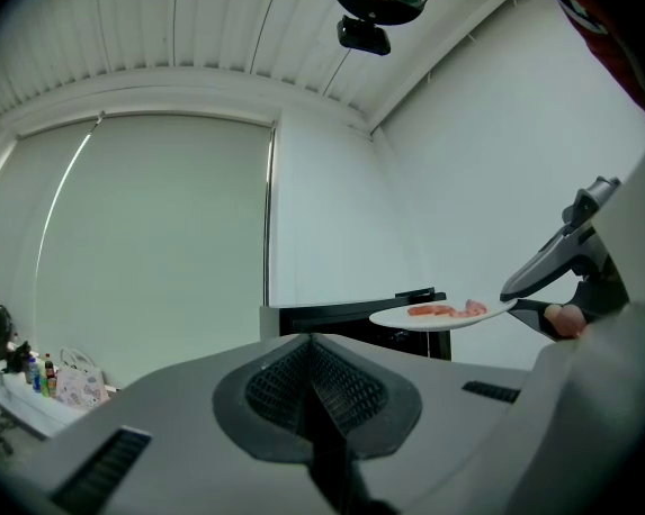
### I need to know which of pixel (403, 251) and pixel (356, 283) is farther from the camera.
Pixel (403, 251).

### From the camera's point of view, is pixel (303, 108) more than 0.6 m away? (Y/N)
Y.

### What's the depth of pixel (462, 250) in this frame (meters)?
0.98 m.

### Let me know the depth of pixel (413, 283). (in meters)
1.28 m.

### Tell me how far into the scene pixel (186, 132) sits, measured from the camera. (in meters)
0.91 m.

